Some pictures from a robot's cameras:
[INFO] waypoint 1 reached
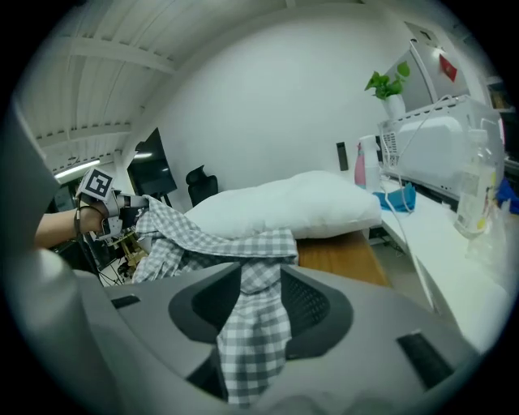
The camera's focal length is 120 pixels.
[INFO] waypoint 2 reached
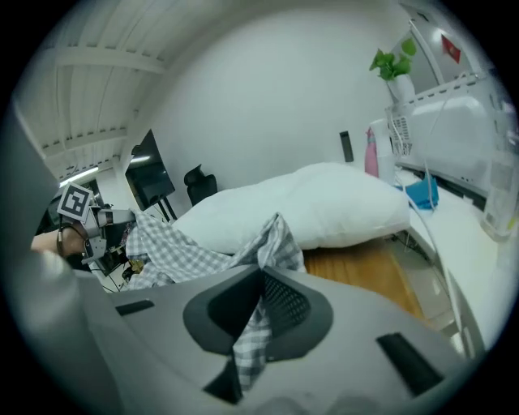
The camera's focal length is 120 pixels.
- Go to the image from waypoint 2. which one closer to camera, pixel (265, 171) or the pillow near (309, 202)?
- the pillow near (309, 202)
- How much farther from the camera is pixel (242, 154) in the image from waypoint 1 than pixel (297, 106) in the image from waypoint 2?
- 0.377 m
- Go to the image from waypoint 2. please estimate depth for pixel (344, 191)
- 0.151 m
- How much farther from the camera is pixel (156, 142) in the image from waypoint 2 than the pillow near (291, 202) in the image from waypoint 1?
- 1.140 m
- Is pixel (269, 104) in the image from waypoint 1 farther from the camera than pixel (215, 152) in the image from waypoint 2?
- no
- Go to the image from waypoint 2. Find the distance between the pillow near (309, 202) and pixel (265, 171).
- 0.952 m
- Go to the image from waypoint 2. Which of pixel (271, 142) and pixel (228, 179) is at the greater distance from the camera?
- pixel (228, 179)
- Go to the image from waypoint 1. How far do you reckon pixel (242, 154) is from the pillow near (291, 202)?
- 1.058 m
